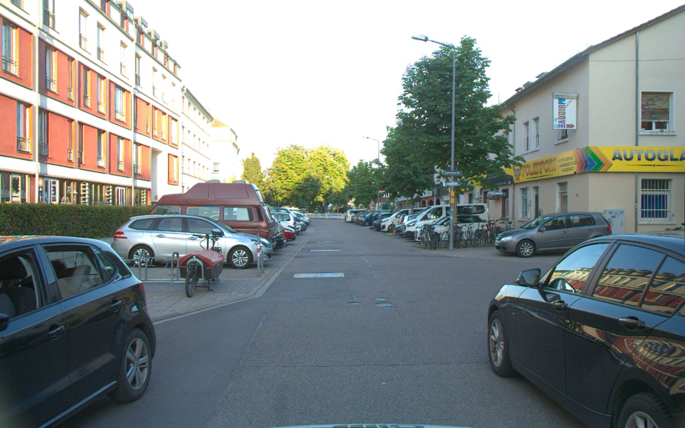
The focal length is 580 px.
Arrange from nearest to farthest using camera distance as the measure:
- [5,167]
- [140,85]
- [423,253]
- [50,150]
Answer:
[423,253] < [5,167] < [50,150] < [140,85]

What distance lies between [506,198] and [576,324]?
33.8 meters

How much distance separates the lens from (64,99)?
110ft

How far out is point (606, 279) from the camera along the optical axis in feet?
12.8

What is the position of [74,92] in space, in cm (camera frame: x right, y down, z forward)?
(-1658, -683, 3487)

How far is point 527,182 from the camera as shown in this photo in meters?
31.9

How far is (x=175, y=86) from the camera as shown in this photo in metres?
57.5

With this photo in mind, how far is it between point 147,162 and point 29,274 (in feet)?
155

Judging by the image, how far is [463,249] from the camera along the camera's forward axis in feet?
80.0

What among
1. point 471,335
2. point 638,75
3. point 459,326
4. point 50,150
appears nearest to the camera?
point 471,335

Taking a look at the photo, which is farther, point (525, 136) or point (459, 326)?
point (525, 136)

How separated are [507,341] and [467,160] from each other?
2379 centimetres

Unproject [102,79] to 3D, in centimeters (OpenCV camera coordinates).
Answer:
(-1690, -859, 3966)

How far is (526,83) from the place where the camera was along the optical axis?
35.7 m

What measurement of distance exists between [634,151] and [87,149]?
31237 mm

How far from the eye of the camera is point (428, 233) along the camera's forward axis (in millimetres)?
25511

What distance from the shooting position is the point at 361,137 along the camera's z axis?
183ft

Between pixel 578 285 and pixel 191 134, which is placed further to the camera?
pixel 191 134

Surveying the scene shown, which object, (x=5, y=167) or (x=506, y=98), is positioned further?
(x=506, y=98)

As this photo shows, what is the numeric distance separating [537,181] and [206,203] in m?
18.6

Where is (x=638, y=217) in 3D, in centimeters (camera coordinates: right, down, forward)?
(1220, 27, 2425)

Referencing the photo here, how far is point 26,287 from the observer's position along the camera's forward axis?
4850 millimetres

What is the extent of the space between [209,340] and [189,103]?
6105cm
